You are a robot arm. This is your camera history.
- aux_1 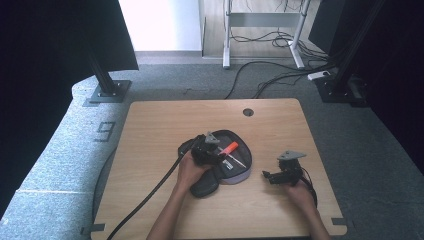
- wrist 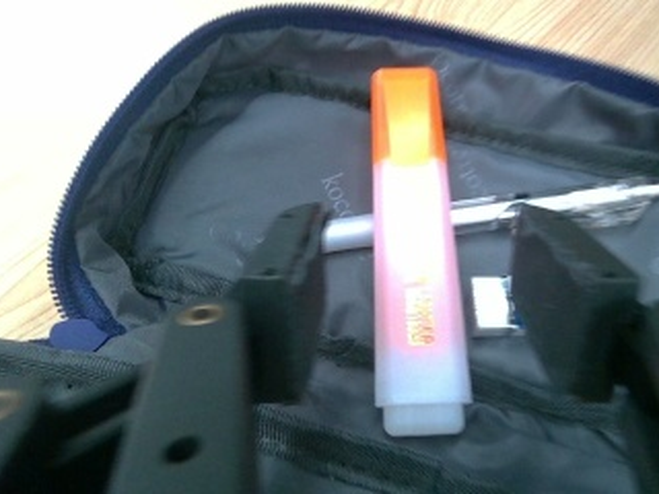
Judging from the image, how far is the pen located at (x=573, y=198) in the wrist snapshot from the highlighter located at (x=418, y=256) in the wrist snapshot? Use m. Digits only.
0.066
